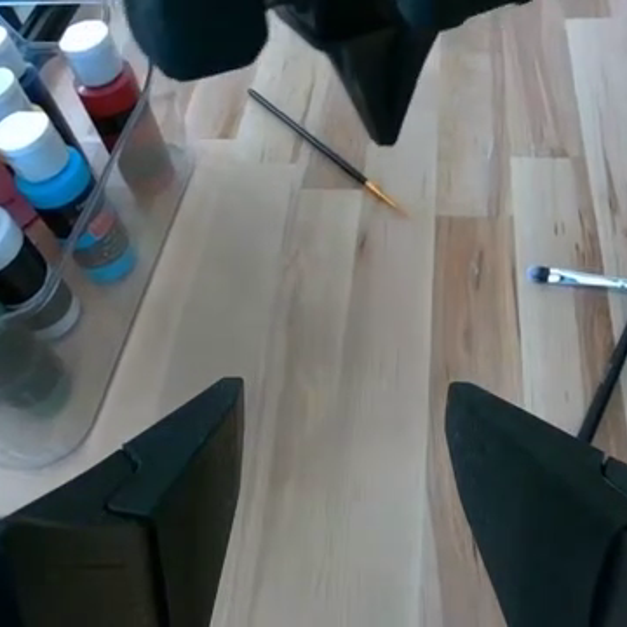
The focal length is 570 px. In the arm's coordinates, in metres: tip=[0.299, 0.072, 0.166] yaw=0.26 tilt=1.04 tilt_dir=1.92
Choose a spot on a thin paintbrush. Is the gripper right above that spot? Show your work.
Thin paintbrush: pixel (328, 154)
Spot straight below the gripper: (381, 602)
Gap right in the image ≈ -0.010 m
Gap up in the image ≈ 0.257 m
Image right, in the arm's axes = (cos(yaw), sin(yaw)) = (cos(0.26), sin(0.26)) = (0.966, 0.257)
Image up, in the arm's axes = (-sin(yaw), cos(yaw)) = (-0.257, 0.966)
Move = gap right · image right + gap up · image up = -0.010 · (0.966, 0.257) + 0.257 · (-0.257, 0.966) = (-0.076, 0.246) m
Target = tip + move = (0.299, 0.072) + (-0.076, 0.246) = (0.223, 0.318) m
Distance to move = √((-0.076)² + 0.246²) = 0.257 m
Lined up (within 0.02 m)? 0.257 ≥ 0.02, so no
